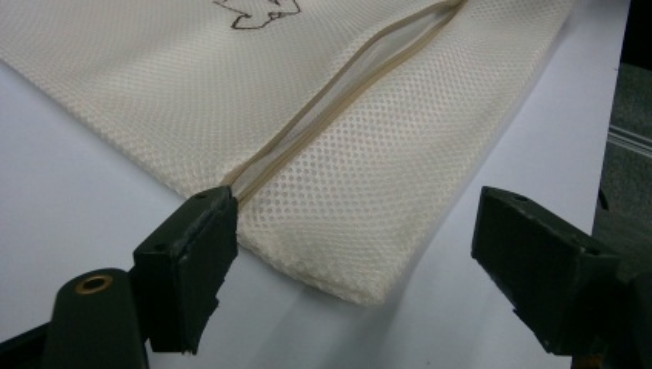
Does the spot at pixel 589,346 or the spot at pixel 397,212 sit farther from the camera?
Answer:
The spot at pixel 397,212
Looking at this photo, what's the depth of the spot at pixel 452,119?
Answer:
Around 0.19 m
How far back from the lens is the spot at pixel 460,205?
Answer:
Around 0.16 m
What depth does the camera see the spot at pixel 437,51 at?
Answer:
Around 0.22 m
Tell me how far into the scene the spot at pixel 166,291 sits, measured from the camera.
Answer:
Around 0.07 m
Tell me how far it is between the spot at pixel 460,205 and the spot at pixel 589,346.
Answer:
Around 0.10 m
